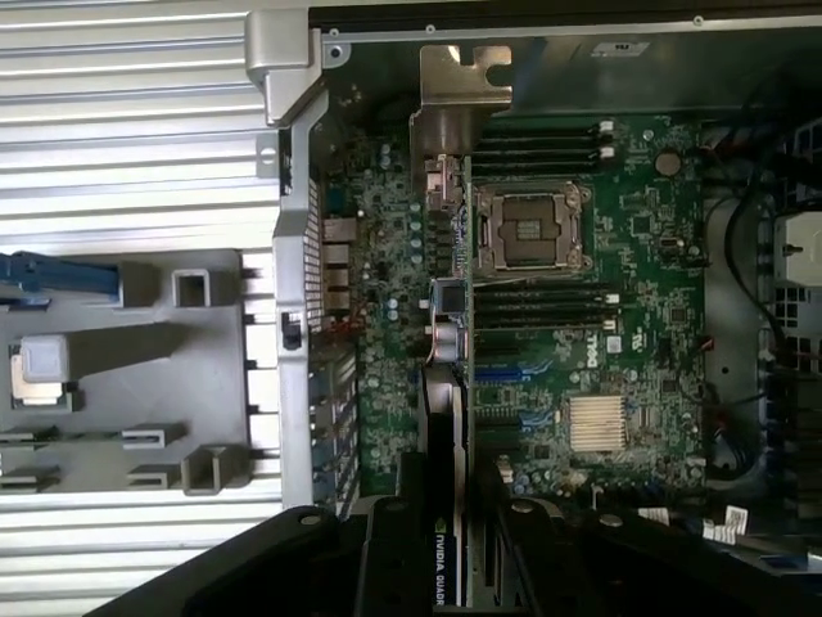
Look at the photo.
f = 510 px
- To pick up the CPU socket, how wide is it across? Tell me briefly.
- A grasp on the CPU socket requires a jaw opening of about 0.08 metres.
